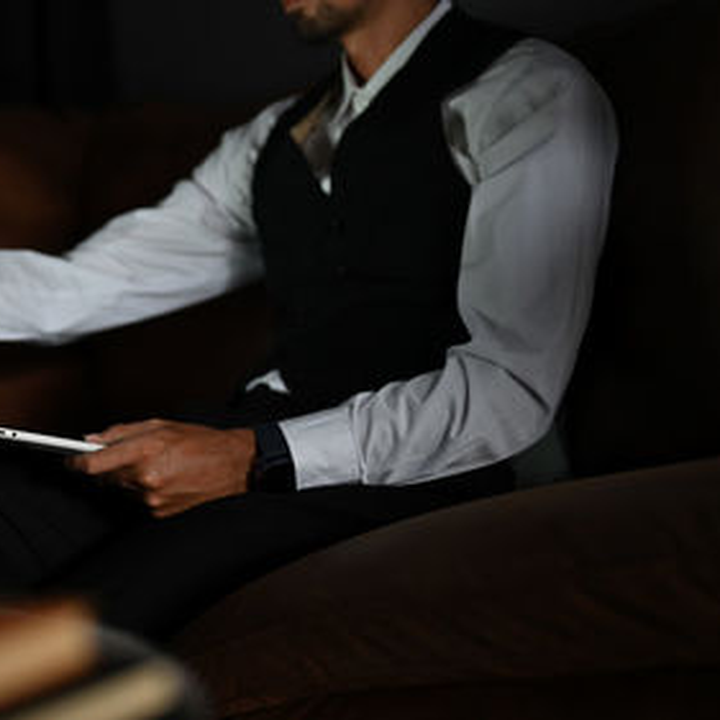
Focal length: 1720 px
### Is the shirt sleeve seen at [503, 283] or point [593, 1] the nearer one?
The shirt sleeve seen at [503, 283] is closest.

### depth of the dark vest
Looks like 1.60 m.

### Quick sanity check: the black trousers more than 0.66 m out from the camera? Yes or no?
Yes

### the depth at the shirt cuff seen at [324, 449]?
Roughly 1.47 m from the viewpoint.

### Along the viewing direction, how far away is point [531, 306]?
1.48 m, roughly.

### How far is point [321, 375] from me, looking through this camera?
Approximately 1.64 m.

